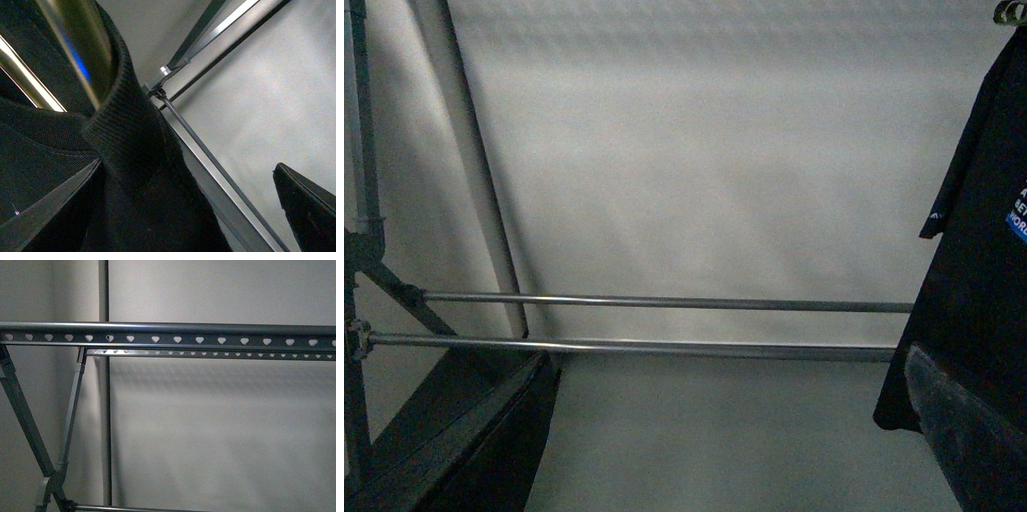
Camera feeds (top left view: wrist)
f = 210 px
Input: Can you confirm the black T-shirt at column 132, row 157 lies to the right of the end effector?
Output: nope
